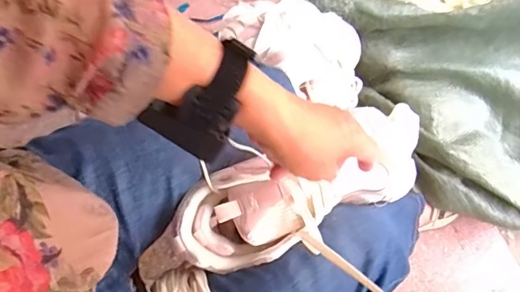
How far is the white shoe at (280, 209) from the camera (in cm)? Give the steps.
Edge pixels: (180, 240), (419, 136)
Actual size across the view ≈ 26.7 cm
Size in pixels = sqrt((419 - 180)^2 + (240 - 136)^2) = 261 px
Focal length ≈ 450 px
Depth = focal length * actual size / size in pixels = 450 * 26.7 / 261 = 46.0 cm
